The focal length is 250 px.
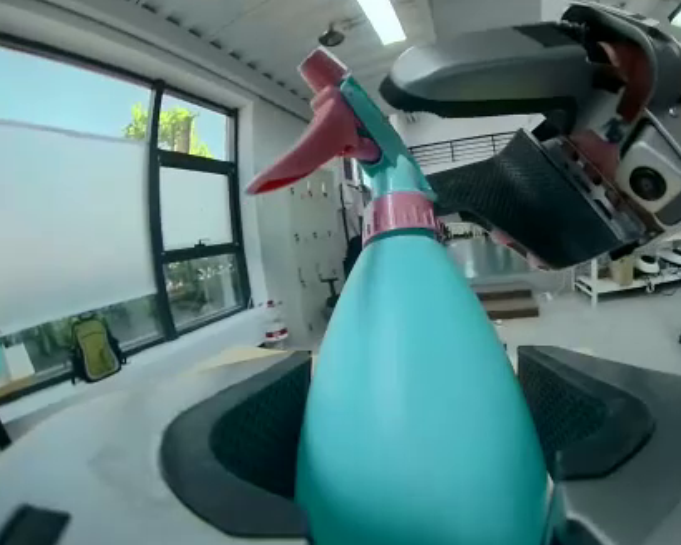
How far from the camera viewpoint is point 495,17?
1.174 m

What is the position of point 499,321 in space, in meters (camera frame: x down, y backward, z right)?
(0.529, -2.114, 1.487)

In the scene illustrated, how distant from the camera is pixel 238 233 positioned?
2.664 metres

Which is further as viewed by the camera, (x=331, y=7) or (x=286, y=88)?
(x=286, y=88)

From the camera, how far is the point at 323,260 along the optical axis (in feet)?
9.070

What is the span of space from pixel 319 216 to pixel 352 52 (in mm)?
1739

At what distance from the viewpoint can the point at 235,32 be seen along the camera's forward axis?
158.1 cm

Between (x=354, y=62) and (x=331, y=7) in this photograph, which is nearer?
(x=331, y=7)

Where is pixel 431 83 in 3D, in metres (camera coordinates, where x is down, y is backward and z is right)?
(-0.076, -0.079, 0.033)

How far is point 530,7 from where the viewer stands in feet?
3.078

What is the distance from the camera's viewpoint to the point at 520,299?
2.197 meters

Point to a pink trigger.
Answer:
(311, 147)

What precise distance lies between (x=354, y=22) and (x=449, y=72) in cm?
241.7

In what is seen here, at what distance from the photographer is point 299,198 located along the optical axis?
2452 mm

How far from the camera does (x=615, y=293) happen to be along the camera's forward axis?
5.581ft

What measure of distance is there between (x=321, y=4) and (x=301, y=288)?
241.0cm

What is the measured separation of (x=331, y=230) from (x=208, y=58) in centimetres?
211.0
